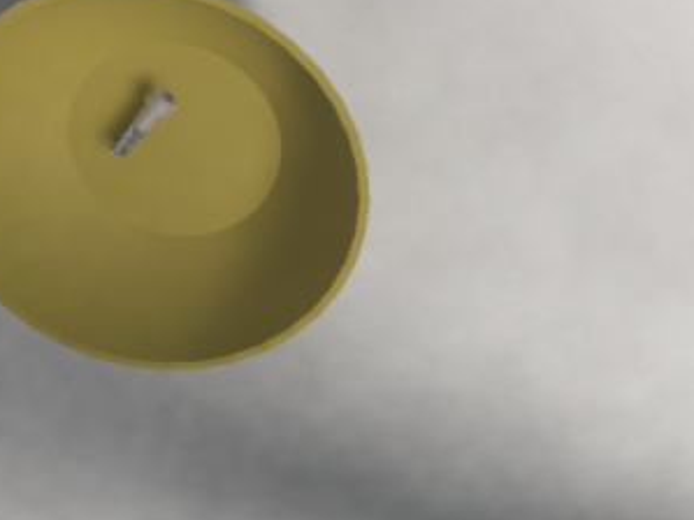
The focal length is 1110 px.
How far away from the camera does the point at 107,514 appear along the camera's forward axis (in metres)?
0.448

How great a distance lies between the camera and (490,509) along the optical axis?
0.437 metres

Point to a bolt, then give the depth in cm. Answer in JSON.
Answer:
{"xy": [145, 119], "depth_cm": 35.0}

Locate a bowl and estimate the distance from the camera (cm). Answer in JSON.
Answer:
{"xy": [165, 214], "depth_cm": 37.5}

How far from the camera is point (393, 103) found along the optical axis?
35.5cm

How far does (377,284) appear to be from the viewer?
1.276 feet

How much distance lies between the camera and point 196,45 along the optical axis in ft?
1.129

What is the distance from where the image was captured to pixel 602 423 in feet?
1.358

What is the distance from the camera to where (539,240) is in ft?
1.235
